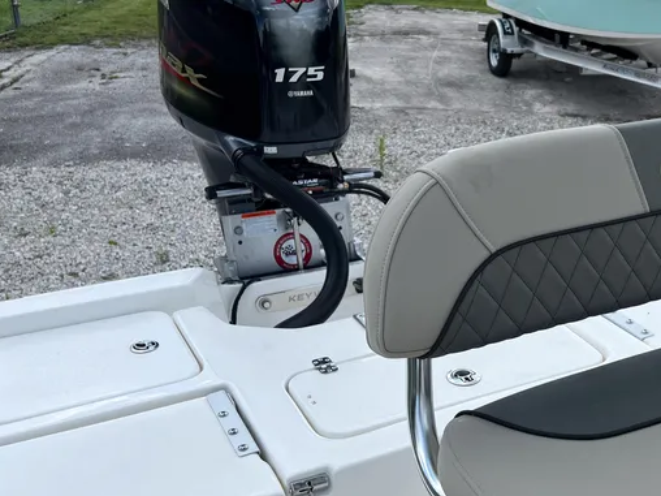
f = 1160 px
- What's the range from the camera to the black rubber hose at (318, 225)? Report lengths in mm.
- 2473 mm from the camera.
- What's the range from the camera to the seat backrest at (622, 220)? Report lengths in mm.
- 1732 mm from the camera.
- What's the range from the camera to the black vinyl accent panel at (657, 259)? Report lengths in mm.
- 1785 mm from the camera.
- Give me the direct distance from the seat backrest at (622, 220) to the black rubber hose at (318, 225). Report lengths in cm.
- Around 93.7 cm.
